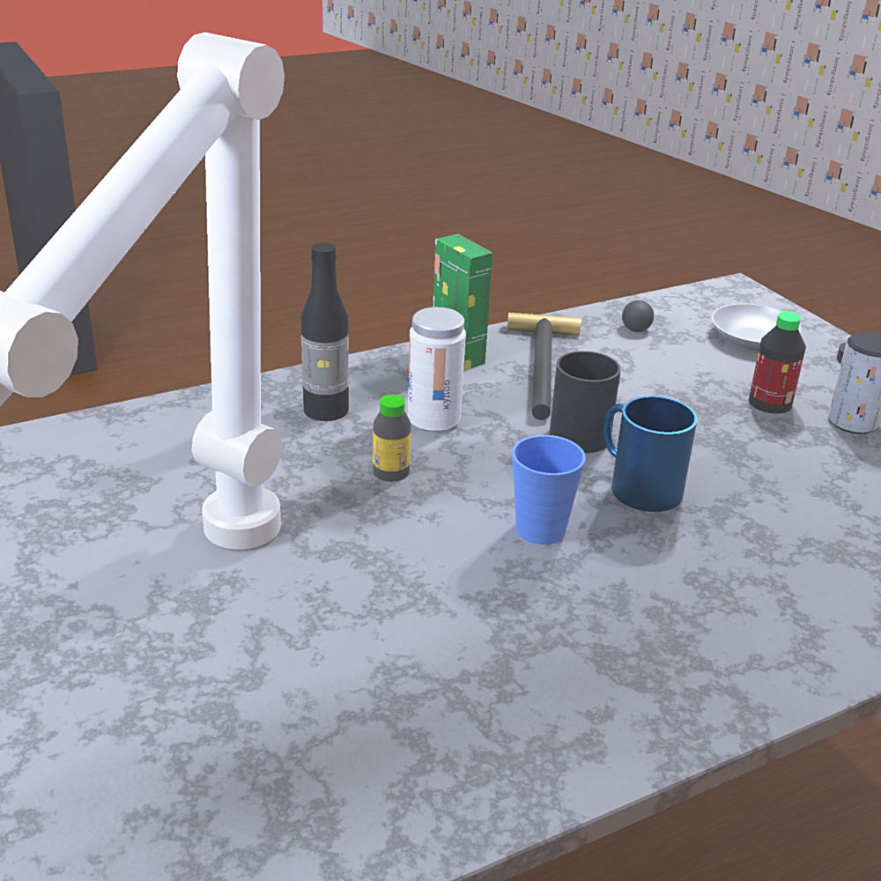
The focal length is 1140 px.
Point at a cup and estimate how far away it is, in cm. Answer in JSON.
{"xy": [545, 491], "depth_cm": 124.1}
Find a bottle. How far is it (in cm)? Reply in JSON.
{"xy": [778, 366], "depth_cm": 152.3}
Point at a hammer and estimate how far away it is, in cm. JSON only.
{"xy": [543, 352], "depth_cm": 163.1}
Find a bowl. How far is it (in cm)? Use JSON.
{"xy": [745, 322], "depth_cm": 178.4}
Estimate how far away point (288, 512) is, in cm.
132.4
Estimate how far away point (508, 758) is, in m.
1.021
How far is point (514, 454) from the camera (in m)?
1.258
